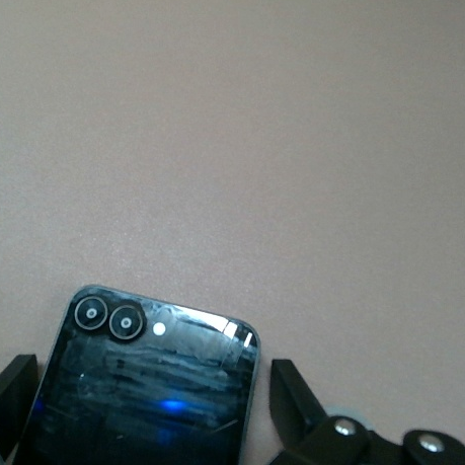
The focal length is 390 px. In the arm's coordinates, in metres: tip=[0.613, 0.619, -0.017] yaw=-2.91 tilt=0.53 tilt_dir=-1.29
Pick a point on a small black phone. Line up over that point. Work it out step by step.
Small black phone: at (146, 383)
Where the gripper would land: (158, 366)
Error right in the picture ≈ -0.002 m
Error up in the picture ≈ -0.007 m
Picture right, in the arm's axes = (cos(yaw), sin(yaw)) = (cos(-2.91), sin(-2.91)) = (-0.973, -0.230)
Picture up, in the arm's axes = (-sin(yaw), cos(yaw)) = (0.230, -0.973)
Move = error right · picture right + error up · picture up = -0.002 · (-0.973, -0.230) + (-0.007) · (0.230, -0.973) = (0.000, 0.007) m
New position = tip + move = (0.613, 0.619) + (0.000, 0.007) = (0.613, 0.626) m
Distance to move = √(0.000² + 0.007²) = 0.007 m
Lined up to begin with (within 0.02 m)? 0.007 < 0.02, so yes
